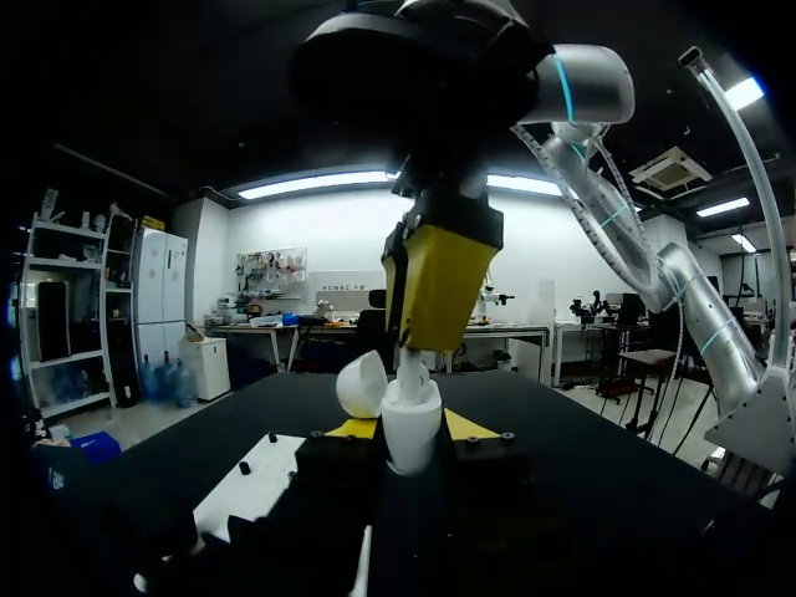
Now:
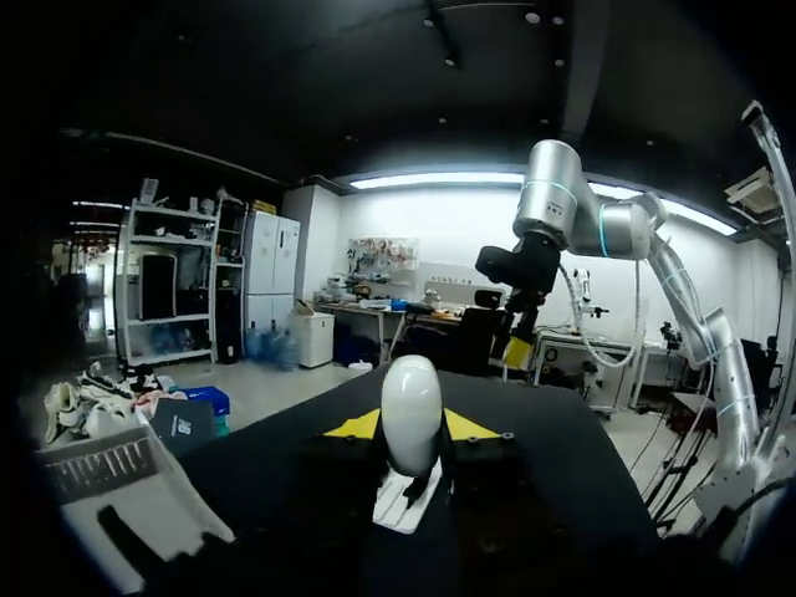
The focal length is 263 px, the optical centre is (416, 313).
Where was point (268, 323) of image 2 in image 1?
[161, 356]
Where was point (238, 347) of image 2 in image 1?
[135, 387]
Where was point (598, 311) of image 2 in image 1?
[503, 298]
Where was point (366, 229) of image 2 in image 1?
[254, 243]
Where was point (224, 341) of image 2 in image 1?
[120, 381]
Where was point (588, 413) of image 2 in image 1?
[546, 391]
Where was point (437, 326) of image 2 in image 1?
[332, 337]
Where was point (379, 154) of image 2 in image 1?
[269, 161]
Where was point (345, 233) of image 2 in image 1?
[233, 248]
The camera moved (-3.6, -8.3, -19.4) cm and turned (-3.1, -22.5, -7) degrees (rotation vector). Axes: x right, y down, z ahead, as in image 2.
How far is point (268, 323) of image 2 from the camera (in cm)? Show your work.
In image 1: (161, 356)
Lens distortion: too large to triangulate
Depth by eye ≈ 306.7 cm
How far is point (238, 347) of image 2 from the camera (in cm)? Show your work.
In image 1: (135, 387)
Lens distortion: too large to triangulate
Depth by eye ≈ 273.2 cm
